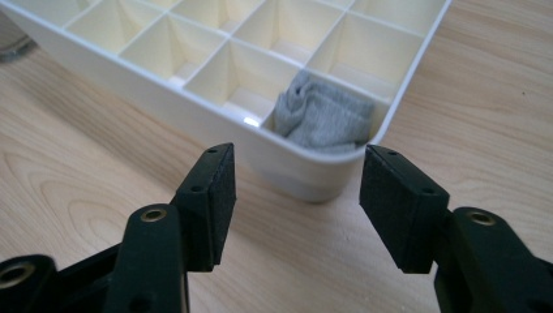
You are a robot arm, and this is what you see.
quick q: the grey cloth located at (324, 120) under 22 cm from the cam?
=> Yes.
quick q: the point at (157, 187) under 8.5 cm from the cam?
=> No.
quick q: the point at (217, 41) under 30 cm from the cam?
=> Yes.
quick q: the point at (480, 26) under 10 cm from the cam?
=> No.
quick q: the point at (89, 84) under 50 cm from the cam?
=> Yes.
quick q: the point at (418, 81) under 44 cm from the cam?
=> Yes.
